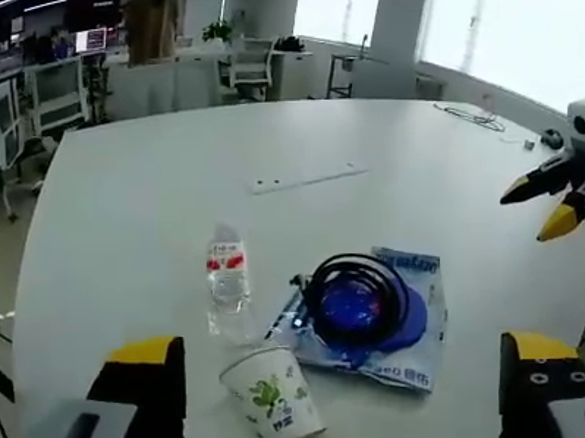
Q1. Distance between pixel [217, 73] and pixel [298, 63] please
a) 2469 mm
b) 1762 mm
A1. a) 2469 mm

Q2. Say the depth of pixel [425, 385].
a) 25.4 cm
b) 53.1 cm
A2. a) 25.4 cm

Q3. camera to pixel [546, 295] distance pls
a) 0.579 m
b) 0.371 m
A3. b) 0.371 m

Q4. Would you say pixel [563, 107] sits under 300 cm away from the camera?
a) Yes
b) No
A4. a) Yes

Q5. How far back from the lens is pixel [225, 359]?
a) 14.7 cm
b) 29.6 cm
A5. b) 29.6 cm

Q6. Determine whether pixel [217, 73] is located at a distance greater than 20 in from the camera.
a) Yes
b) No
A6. a) Yes

